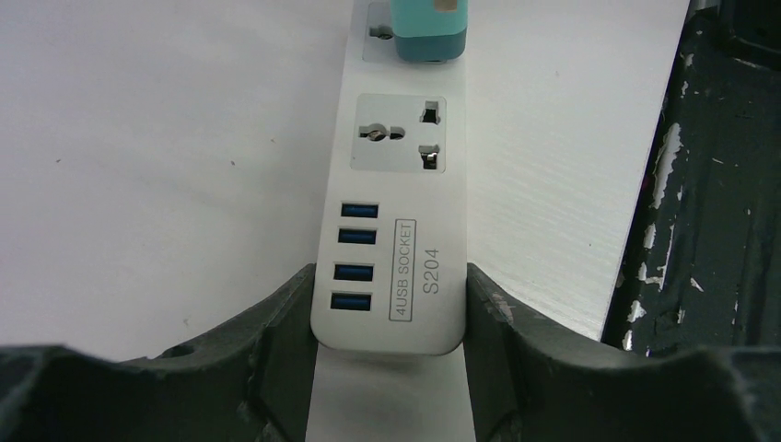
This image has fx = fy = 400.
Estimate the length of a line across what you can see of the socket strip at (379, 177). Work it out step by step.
True size ≈ 4.7 cm
Edge pixels: (330, 173), (465, 184)
Size in pixels = √((465 - 330)² + (184 - 173)²) = 135 px
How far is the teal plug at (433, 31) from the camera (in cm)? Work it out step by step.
True size ≈ 2.6 cm
Edge pixels: (393, 31), (465, 31)
Size in pixels = 465 - 393 = 72 px
Distance from the camera = focal length × true size / size in pixels = 400 × 2.6 / 72 = 14.4 cm
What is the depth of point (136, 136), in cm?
18.3
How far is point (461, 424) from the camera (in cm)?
14.4
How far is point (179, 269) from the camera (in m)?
0.16
